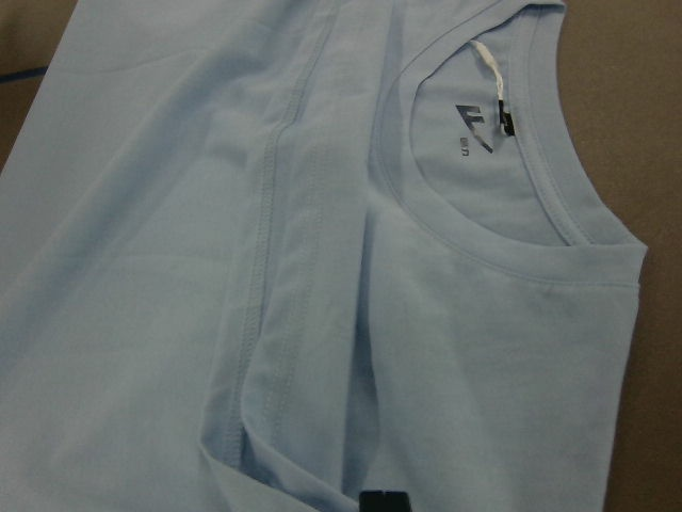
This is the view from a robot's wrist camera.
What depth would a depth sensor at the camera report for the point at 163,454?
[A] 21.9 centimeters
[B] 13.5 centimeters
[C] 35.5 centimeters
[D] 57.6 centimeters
[A]
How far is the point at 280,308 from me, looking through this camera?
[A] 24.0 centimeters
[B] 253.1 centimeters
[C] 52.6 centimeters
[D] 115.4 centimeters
[A]
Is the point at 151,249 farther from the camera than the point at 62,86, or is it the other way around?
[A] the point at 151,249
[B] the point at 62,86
[B]
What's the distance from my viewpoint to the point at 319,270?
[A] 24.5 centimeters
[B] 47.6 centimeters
[A]
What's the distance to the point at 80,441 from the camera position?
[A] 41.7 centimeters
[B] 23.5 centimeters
[B]
